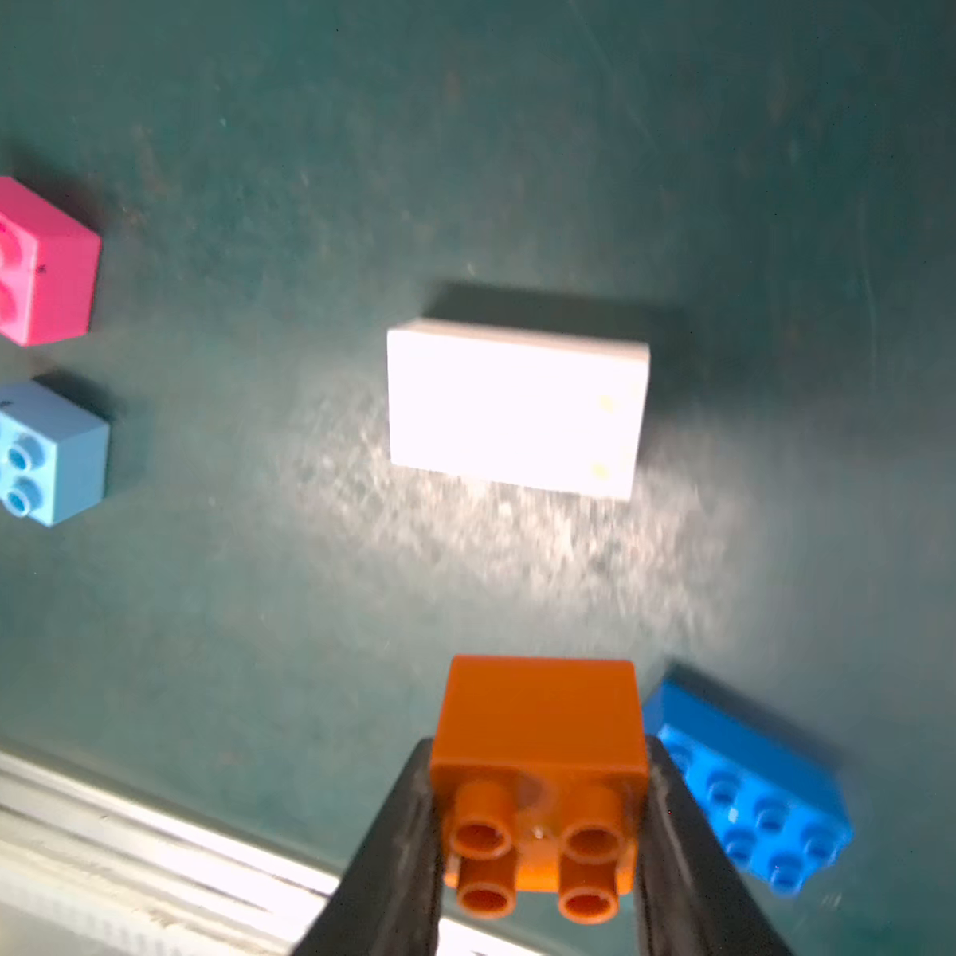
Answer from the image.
Side to side, the width of the orange brick at (x=540, y=765) is about 31 mm.
The z-distance from the camera to the blue brick at (x=36, y=446) is 169 mm.
